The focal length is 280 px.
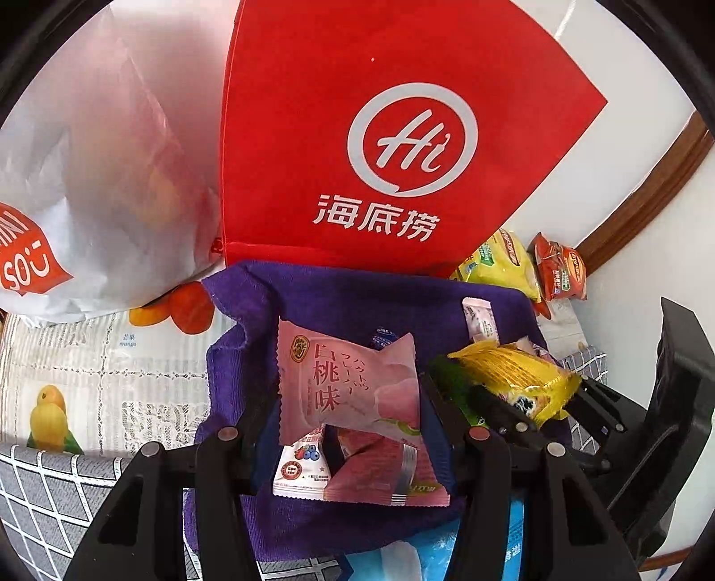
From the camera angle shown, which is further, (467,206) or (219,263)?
(219,263)

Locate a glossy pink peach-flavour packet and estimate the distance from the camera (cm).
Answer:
(344,389), 10.2 cm

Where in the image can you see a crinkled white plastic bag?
(103, 178)

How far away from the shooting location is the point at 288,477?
147mm

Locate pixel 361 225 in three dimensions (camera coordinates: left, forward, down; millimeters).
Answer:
(-7, 197, -63)

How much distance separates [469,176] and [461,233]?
0.194 feet

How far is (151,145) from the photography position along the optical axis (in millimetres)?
113

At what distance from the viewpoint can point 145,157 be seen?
111mm

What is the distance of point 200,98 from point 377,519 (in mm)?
341

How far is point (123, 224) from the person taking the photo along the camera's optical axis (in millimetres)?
114

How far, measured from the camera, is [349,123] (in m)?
0.125

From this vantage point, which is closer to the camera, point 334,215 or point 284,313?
point 334,215

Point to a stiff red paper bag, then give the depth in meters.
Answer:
(402, 133), 0.134 meters

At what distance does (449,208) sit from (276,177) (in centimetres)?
12.7

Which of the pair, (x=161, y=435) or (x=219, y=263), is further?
(x=219, y=263)

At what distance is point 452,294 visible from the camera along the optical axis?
271mm

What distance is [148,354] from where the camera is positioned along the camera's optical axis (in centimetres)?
17.0

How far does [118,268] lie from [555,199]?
0.552 metres

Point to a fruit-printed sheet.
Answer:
(90, 371)

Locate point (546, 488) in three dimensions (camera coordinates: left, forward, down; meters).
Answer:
(-0.049, 0.045, 0.045)

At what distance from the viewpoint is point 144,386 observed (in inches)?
6.19
